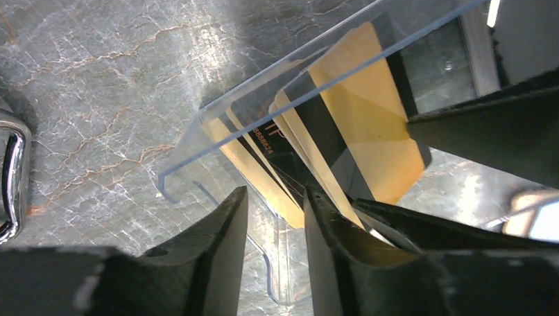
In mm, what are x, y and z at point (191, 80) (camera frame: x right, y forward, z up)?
(-45, 153, 40)

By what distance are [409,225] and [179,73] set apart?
0.411 ft

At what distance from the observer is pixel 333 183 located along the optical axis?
139 mm

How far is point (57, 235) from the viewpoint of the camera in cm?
20.8

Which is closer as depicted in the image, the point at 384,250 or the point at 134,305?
the point at 134,305

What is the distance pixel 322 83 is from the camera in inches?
4.54

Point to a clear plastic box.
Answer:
(188,156)

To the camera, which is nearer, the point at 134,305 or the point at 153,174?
the point at 134,305

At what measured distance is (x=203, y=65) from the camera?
5.90 inches

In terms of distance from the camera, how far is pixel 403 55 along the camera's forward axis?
0.488 feet

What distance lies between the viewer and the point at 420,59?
0.493 ft

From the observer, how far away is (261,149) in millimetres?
141

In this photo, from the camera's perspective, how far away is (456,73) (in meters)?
0.15

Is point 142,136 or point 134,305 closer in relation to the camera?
point 134,305

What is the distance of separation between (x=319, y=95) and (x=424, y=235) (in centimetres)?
6.5

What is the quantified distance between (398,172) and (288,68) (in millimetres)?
75

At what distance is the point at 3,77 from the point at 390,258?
194 mm

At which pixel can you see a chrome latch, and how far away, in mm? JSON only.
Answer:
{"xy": [8, 170], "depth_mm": 167}

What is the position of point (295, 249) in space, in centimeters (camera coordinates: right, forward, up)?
(1.2, 22.0, -6.7)
